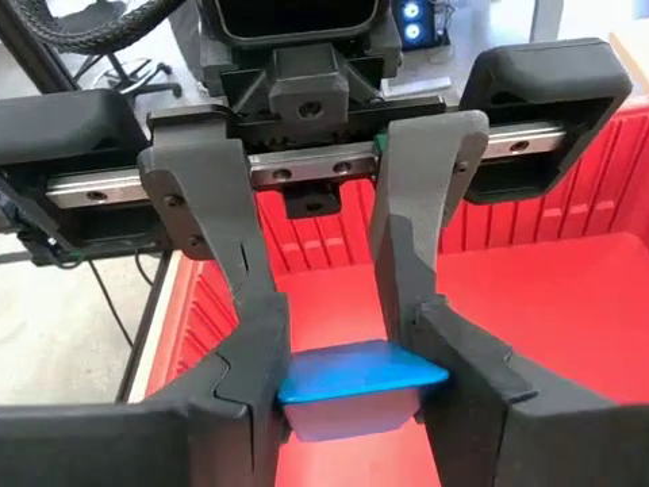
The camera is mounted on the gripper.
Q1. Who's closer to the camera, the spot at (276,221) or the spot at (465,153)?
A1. The spot at (465,153).

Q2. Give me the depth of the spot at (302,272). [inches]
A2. Roughly 25.7 inches.

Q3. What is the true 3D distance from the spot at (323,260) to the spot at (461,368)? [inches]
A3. Roughly 22.1 inches.

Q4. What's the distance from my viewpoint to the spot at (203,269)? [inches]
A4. Roughly 18.5 inches.

